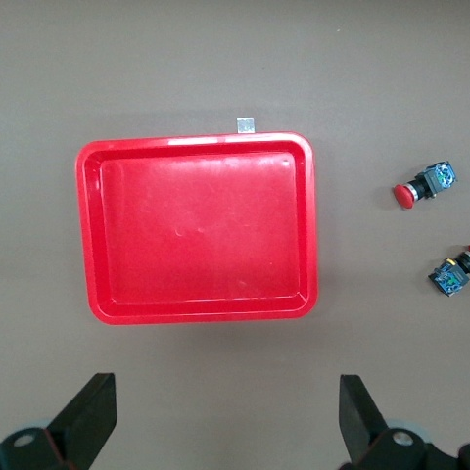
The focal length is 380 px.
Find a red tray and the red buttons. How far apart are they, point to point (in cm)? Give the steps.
Red tray: pixel (88, 235), depth ~ 54.3 cm
Red buttons: pixel (425, 185), depth ~ 52.5 cm
Offset across the image ~ 48.0 cm
Depth offset = 54.3 - 52.5 = 1.8 cm
Distance = sqrt(offset across the image**2 + depth offset**2) = sqrt(48.0**2 + 1.8**2) = 48.0 cm
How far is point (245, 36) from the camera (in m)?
0.53
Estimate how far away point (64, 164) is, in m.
0.56
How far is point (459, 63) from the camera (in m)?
0.53
